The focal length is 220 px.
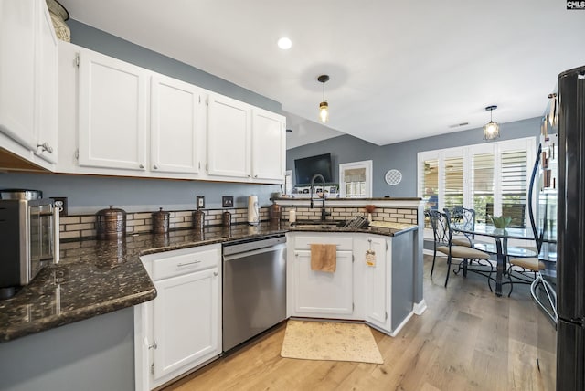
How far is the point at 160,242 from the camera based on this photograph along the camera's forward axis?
1527 millimetres

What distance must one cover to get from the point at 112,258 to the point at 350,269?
1809 millimetres

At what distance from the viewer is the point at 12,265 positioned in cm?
75

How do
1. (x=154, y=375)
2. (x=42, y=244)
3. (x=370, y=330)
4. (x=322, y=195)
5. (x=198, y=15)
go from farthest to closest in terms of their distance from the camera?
(x=322, y=195), (x=370, y=330), (x=198, y=15), (x=154, y=375), (x=42, y=244)

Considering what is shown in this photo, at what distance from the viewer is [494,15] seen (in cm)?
158

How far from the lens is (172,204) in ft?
6.89

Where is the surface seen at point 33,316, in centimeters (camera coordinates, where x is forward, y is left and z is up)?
(60, 70, -33)

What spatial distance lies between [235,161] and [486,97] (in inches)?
129

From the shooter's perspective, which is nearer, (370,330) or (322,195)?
(370,330)

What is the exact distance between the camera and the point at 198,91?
1.96 metres

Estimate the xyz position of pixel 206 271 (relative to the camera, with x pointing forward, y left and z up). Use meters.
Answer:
(1.55, 0.60, -0.53)

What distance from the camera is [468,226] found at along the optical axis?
11.8 ft

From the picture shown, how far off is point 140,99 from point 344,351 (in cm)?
250

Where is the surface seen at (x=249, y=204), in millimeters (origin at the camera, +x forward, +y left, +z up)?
(2484, 475, -97)

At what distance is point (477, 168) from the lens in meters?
4.24

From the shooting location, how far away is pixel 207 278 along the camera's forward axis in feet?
5.13

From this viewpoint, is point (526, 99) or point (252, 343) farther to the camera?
point (526, 99)

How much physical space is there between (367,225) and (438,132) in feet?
11.6

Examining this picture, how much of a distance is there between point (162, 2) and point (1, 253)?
1681 mm

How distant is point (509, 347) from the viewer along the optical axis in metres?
1.84

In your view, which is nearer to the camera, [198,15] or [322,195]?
[198,15]

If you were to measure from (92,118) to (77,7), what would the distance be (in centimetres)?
81

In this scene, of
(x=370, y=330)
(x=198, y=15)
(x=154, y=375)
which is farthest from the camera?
(x=370, y=330)
